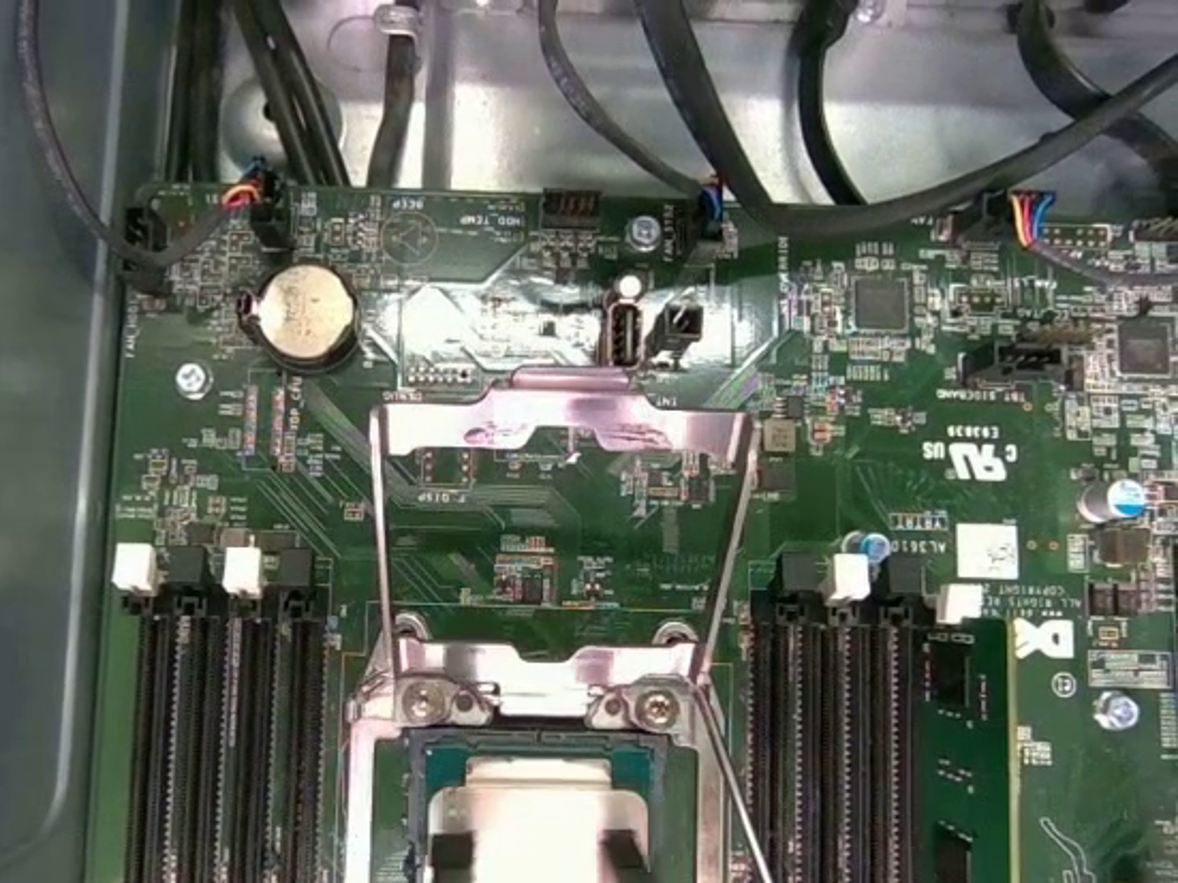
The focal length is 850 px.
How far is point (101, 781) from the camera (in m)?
0.17
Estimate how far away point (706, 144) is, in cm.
14.7
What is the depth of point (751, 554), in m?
0.18
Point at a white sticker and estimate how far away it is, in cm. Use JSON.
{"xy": [986, 546], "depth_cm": 17.8}
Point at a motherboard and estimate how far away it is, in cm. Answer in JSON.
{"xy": [648, 501], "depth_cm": 17.8}
